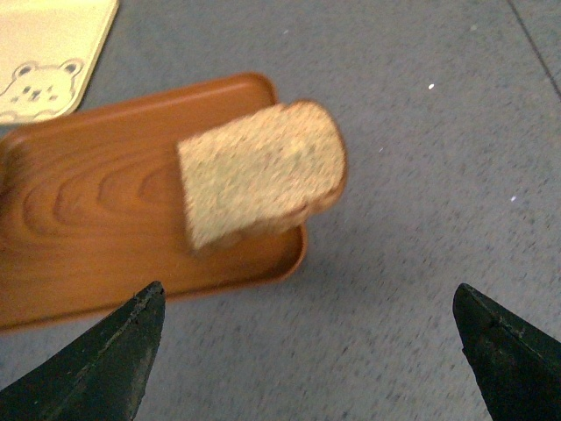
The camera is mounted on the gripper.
Prompt: does point [394, 184] exceed 30 inches in distance from the camera
Response: nope

Prompt: How much distance separates the camera from point [318, 40] (inches)?
Response: 15.0 inches

Prompt: Report the depth value at point [311, 117]. [inches]
Response: 11.6 inches

Prompt: how much further is point [42, 197] than point [167, 331] from the cam
[inches]
Response: 2.8 inches

Prompt: Say the depth of point [338, 74]. [inches]
Response: 14.0 inches

Prompt: Find the distance between point [344, 361] and the camera. [inches]
Response: 9.7 inches

